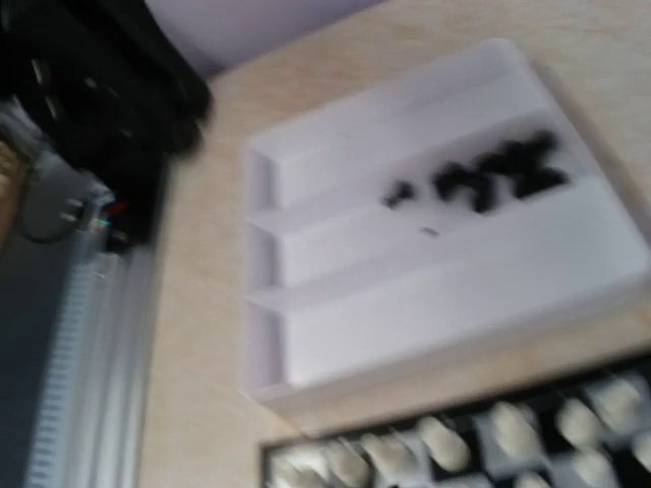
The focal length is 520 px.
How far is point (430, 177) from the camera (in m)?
0.41
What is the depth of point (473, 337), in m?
0.30
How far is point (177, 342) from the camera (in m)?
0.43
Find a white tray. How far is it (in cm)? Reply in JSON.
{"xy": [360, 299], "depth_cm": 37.6}
